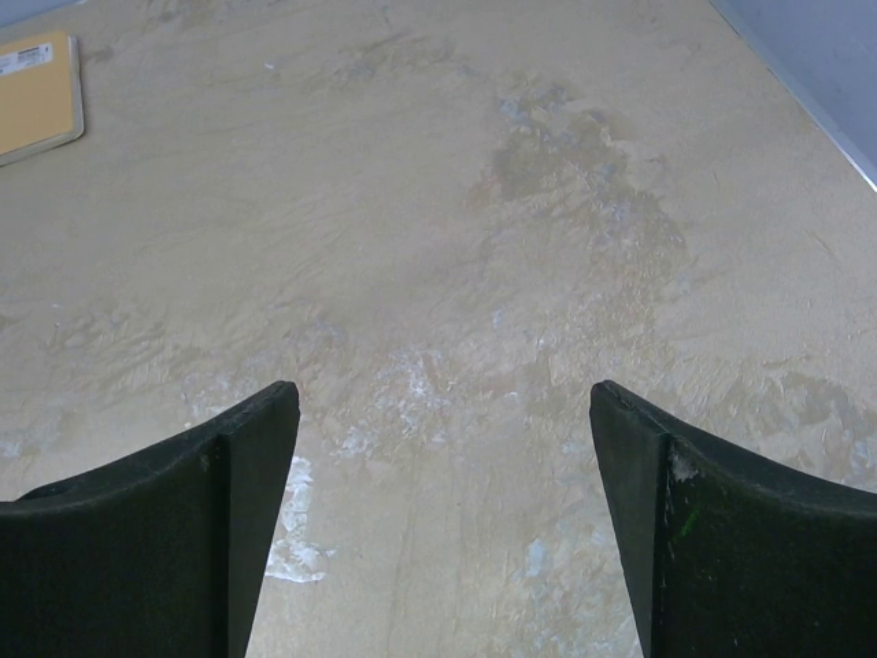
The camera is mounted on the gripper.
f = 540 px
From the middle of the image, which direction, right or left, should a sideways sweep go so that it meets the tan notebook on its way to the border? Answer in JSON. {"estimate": "left"}
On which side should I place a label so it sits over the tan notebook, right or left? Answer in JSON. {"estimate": "left"}
